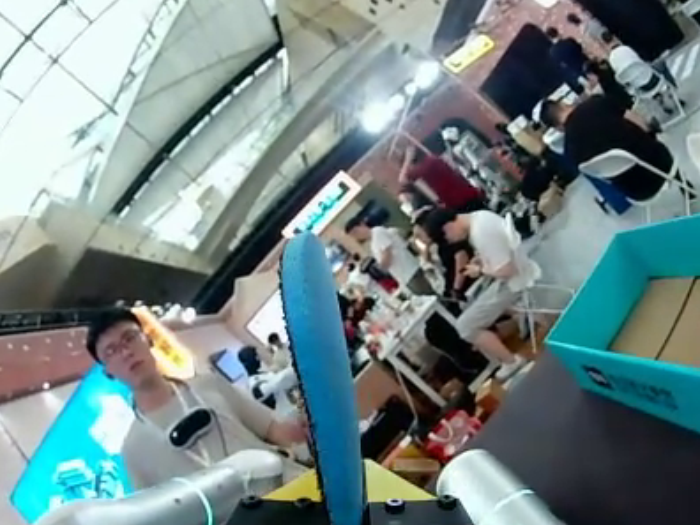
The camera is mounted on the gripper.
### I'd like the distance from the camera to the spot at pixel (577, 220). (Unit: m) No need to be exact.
Roughly 3.26 metres from the viewpoint.

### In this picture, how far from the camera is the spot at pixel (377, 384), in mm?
It's 2560 millimetres away.

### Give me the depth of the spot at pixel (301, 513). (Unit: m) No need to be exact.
Approximately 0.07 metres.

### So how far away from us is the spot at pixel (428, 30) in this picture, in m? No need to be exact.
Its depth is about 5.39 metres.

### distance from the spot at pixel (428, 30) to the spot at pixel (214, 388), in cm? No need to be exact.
My estimate is 640 centimetres.

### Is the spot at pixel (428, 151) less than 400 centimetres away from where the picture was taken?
No

